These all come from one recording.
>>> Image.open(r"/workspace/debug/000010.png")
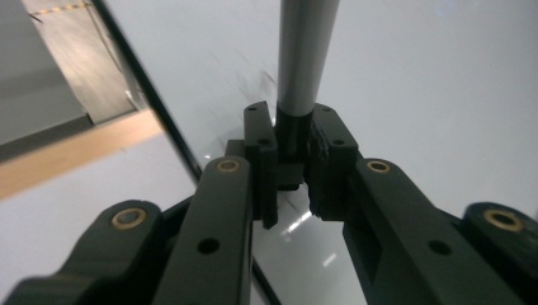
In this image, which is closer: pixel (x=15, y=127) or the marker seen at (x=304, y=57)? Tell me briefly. The marker seen at (x=304, y=57) is in front.
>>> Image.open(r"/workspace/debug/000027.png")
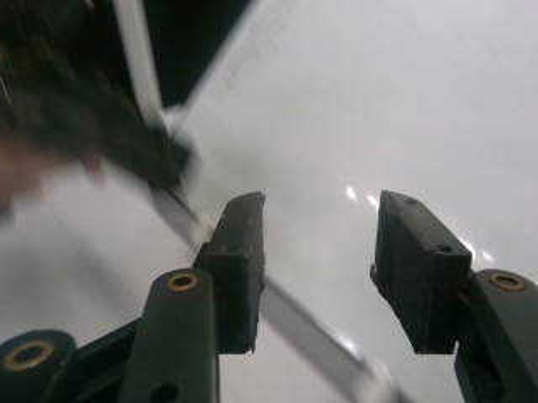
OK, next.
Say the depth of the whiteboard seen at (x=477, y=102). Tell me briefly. Approximately 202 mm.
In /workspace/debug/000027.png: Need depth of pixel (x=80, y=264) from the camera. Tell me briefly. The camera is 315 mm from pixel (x=80, y=264).
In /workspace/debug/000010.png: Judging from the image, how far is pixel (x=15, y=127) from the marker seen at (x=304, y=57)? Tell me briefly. Looks like 1568 mm.
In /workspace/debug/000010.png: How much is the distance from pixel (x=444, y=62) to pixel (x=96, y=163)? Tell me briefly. Looks like 319 mm.
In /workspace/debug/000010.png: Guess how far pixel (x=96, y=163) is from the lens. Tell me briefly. Around 280 mm.
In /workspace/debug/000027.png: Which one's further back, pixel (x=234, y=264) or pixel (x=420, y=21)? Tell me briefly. Pixel (x=420, y=21) is further away.
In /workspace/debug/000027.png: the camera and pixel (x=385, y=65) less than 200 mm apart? no
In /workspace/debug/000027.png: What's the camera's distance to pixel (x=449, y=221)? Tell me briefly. Depth: 188 mm.
